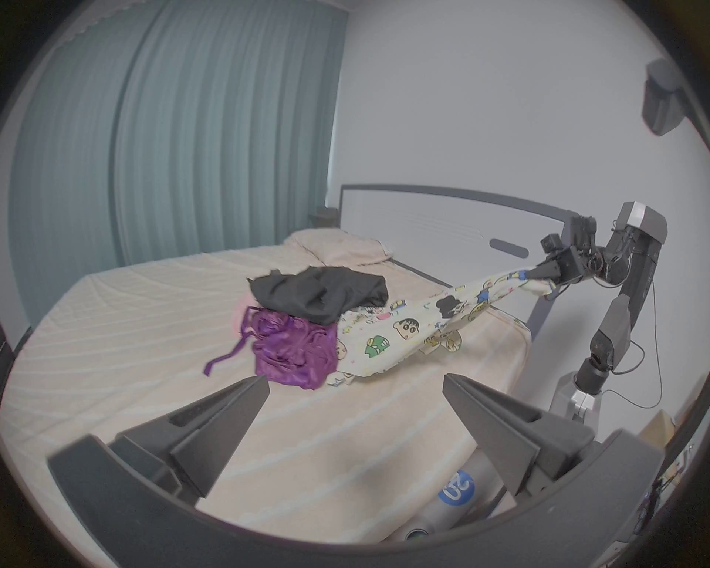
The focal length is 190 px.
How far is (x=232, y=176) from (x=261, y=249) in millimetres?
658

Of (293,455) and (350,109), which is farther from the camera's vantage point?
(350,109)

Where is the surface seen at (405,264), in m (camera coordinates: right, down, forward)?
(0.283, -0.105, 1.039)

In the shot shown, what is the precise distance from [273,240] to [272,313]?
1294 mm

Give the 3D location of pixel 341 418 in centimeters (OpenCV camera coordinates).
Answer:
(-2.3, 24.1, 29.8)

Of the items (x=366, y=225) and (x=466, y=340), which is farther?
(x=366, y=225)

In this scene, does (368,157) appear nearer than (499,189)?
No

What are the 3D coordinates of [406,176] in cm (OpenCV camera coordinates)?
(28.1, -58.1, 93.9)

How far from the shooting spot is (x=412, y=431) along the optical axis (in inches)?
10.99

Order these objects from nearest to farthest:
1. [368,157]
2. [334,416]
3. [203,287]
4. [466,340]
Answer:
[334,416] → [466,340] → [203,287] → [368,157]

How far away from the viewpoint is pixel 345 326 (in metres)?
0.45

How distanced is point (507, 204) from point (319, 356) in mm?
801

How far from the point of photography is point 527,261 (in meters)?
0.54

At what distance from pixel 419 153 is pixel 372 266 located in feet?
2.14

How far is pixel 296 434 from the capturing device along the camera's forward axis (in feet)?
0.86

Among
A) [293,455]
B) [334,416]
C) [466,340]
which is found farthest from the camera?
[466,340]

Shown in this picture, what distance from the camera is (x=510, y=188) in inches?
21.37

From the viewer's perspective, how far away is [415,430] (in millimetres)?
280

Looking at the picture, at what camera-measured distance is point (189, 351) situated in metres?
0.37

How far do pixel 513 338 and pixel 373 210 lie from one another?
1.02 m

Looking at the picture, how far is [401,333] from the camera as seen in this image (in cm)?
33.3

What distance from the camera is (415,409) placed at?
12.65 inches

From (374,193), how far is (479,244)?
724 millimetres
